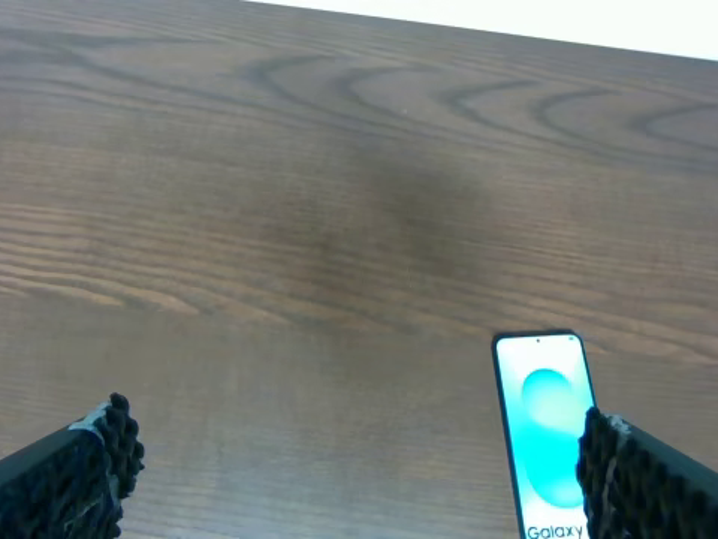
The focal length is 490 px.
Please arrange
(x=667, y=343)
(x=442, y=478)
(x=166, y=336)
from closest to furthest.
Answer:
(x=442, y=478)
(x=166, y=336)
(x=667, y=343)

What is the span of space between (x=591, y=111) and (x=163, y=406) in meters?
0.494

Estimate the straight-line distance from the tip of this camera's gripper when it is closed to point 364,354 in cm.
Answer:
30.0

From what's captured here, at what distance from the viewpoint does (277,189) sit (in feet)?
1.457

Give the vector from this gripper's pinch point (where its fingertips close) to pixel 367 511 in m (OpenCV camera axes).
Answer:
(0.006, 0.141, 0.256)

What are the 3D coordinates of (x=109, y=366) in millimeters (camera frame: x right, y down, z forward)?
(-193, 75, 377)

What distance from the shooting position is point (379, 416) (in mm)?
376

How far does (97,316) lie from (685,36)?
2.139 ft

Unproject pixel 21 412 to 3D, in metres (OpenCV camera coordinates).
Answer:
(-0.251, 0.106, 0.360)

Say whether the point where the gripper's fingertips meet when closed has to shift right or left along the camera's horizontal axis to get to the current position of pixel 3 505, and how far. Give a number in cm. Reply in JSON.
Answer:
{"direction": "left", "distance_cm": 4.9}

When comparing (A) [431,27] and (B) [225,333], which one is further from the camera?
(A) [431,27]

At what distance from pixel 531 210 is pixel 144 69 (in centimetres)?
40.5

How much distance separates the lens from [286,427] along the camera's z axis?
36.9 cm

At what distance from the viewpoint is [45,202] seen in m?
0.424

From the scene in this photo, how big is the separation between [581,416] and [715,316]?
0.550 feet

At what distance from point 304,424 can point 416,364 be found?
100mm

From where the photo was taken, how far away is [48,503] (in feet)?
0.250

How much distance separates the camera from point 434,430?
0.375 metres

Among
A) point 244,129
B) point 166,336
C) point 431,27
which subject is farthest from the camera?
point 431,27

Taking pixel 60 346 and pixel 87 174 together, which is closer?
pixel 60 346

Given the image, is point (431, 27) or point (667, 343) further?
point (431, 27)

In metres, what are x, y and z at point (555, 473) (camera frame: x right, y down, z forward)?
(0.148, 0.154, 0.363)

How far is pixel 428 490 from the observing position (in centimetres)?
35.8

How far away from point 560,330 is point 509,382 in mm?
69

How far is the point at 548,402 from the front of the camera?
1.250 feet

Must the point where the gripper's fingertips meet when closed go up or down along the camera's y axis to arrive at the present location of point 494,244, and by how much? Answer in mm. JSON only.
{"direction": "up", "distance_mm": 56}

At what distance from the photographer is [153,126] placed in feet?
1.512
